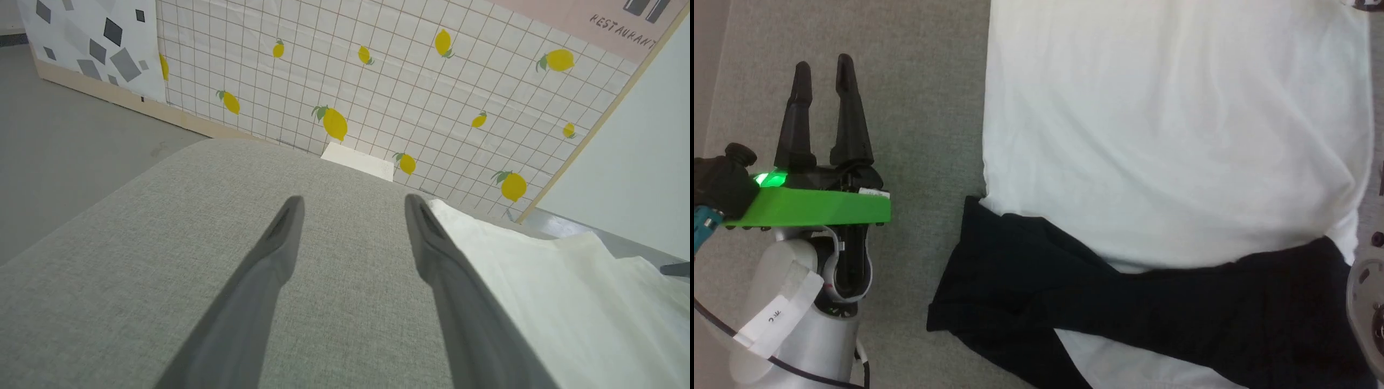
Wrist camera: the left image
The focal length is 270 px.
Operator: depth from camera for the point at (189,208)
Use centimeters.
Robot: 23.4 cm
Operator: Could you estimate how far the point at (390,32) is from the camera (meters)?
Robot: 0.673 m
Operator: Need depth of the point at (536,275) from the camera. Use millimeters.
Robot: 258 mm
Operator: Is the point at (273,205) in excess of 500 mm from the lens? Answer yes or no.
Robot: no
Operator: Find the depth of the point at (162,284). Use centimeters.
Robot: 17.1 cm
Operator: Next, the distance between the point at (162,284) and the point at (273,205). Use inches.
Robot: 4.4 in
